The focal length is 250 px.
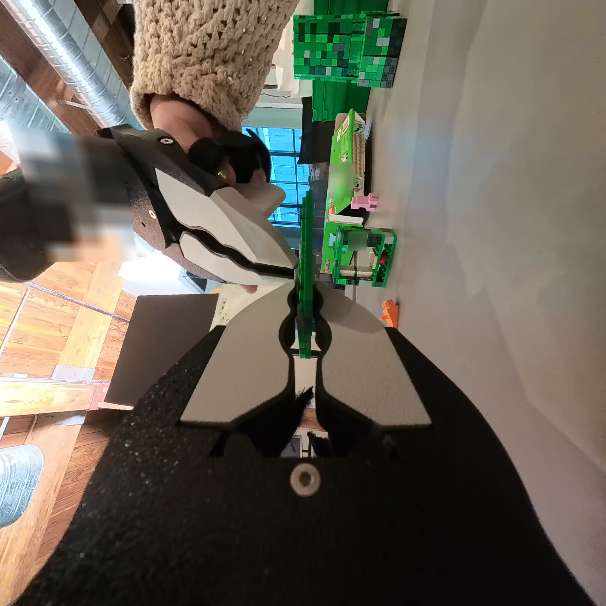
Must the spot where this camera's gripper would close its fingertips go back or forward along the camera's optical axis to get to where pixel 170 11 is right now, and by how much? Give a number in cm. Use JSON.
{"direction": "forward", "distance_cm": 2.3}

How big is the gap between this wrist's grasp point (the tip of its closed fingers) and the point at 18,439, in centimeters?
364.7

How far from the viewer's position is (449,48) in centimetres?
19.1

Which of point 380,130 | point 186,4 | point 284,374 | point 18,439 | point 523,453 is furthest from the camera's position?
point 18,439

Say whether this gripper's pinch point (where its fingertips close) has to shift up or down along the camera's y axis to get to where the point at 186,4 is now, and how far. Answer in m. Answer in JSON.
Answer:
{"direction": "up", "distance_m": 0.184}

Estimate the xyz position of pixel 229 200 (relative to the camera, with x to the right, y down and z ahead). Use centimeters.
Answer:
(-3.8, -5.3, 13.2)

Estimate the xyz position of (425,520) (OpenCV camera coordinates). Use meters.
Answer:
(0.021, 0.038, 0.044)

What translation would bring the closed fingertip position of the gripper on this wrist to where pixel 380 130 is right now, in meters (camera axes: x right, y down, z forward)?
(0.128, -0.279, 0.280)

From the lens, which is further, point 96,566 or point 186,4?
point 186,4

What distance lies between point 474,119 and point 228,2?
0.571 ft

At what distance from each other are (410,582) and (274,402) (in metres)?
0.041

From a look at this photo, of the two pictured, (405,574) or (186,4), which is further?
(186,4)

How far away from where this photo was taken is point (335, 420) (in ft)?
0.232

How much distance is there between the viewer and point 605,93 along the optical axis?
79mm

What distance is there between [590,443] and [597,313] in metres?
0.039

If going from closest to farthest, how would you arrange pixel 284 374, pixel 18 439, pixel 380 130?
pixel 284 374, pixel 380 130, pixel 18 439

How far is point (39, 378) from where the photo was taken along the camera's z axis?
2.082m

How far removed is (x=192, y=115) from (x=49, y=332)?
3456 millimetres

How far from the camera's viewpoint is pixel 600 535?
7.1 centimetres

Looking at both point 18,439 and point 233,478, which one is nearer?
point 233,478

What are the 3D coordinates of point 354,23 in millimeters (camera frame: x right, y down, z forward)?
(69, -374, 340)

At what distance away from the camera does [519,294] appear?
10.6cm

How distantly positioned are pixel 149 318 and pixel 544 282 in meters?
0.779

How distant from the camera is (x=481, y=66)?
14.7 centimetres

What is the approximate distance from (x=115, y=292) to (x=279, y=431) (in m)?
3.620

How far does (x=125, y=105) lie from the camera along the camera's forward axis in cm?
235.2

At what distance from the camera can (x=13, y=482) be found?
1.580m
